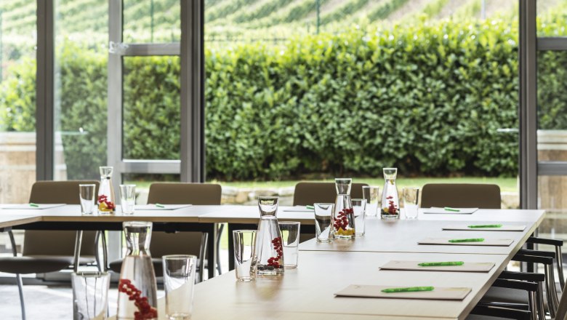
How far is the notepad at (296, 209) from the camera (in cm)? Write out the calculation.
Edge pixels: (283, 209), (313, 209)
Actual span ≈ 16.2 cm
Apparent span = 313 - 283 = 30 px
Focal length ≈ 850 px
Distance = focal length × actual span / apparent span = 850 × 16.2 / 30 = 459.0 cm
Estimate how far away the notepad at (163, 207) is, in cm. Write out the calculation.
Edge pixels: (135, 205), (192, 205)
Actual span ≈ 31.3 cm
Apparent span = 192 - 135 = 57 px
Distance = focal length × actual span / apparent span = 850 × 31.3 / 57 = 466.8 cm
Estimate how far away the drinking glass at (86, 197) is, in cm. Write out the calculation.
Edge pixels: (87, 183), (87, 215)
Actual span ≈ 15.7 cm
Apparent span = 215 - 183 = 32 px
Distance = focal length × actual span / apparent span = 850 × 15.7 / 32 = 417.0 cm
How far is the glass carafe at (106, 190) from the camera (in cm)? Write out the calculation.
Edge pixels: (103, 166), (107, 214)
Actual span ≈ 24.4 cm
Apparent span = √((107 - 103)² + (214 - 166)²) = 48 px
Distance = focal length × actual span / apparent span = 850 × 24.4 / 48 = 432.1 cm
